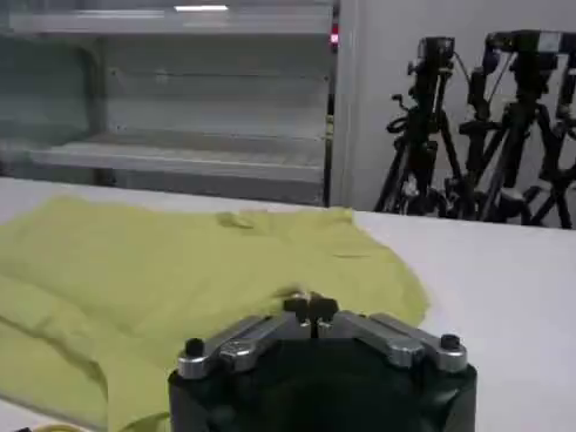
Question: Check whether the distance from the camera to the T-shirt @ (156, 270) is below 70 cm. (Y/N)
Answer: Y.

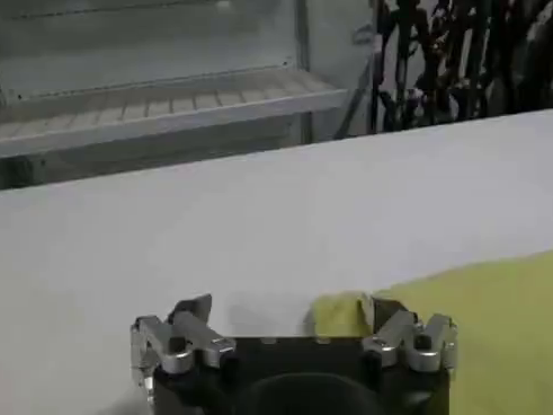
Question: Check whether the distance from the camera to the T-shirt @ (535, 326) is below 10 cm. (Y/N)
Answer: N.

